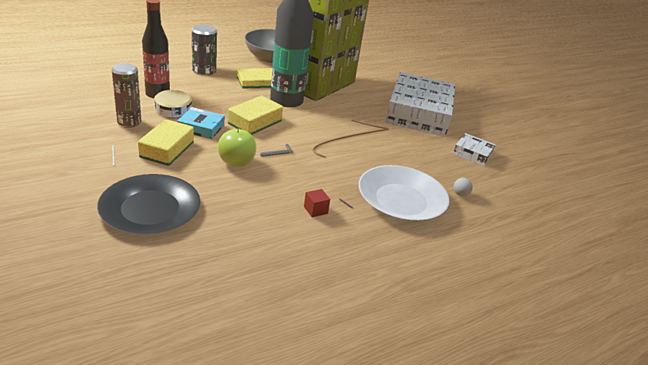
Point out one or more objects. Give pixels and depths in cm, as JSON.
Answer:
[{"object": "plate", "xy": [148, 203], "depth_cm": 99.5}, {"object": "cube", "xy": [317, 203], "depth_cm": 101.4}, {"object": "sponge", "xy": [254, 77], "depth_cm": 144.5}]

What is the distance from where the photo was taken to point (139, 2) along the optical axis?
1.881 meters

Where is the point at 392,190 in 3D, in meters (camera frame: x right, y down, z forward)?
(0.143, 0.016, 1.134)

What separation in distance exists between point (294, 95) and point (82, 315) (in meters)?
0.771

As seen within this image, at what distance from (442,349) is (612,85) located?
140.4 cm

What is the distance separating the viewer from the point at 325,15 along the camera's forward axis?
1.304 metres

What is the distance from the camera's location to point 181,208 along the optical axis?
994 mm

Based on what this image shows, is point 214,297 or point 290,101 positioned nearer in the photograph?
point 214,297

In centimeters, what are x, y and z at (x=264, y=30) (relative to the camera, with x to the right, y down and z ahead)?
(-18.3, -46.6, 166.2)

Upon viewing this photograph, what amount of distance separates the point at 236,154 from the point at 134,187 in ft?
0.675

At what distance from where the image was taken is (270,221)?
1006 mm

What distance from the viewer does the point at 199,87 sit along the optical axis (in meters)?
1.411

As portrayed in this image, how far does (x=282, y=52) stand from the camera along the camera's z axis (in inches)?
51.44

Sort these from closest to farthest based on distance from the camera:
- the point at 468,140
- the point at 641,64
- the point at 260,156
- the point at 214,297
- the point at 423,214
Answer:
the point at 214,297 < the point at 423,214 < the point at 260,156 < the point at 468,140 < the point at 641,64

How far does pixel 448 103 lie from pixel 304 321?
30.71 inches

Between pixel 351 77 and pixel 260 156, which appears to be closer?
pixel 260 156

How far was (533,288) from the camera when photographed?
94.8 cm

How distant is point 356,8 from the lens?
139.4cm
